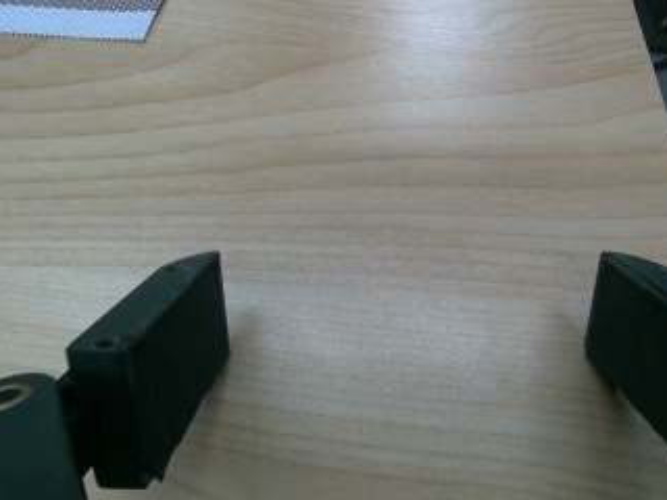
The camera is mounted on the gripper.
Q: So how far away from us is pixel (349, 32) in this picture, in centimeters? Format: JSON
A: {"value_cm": 15.3}
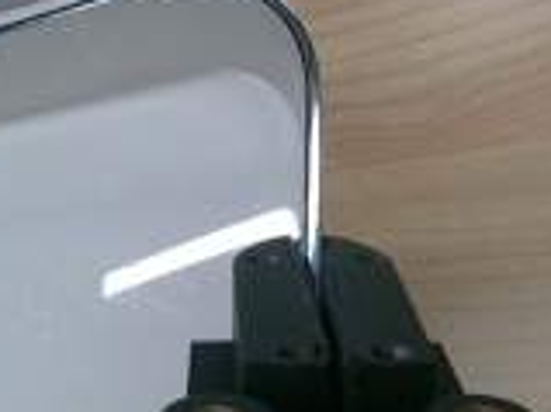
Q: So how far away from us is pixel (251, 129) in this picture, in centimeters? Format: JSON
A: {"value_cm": 16.4}
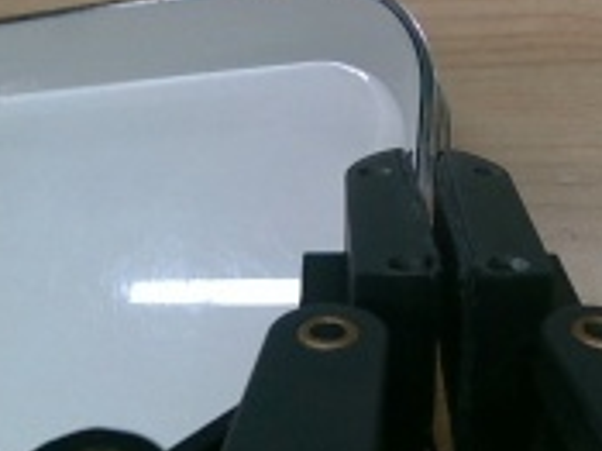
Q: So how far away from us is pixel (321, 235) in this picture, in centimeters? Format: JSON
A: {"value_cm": 14.5}
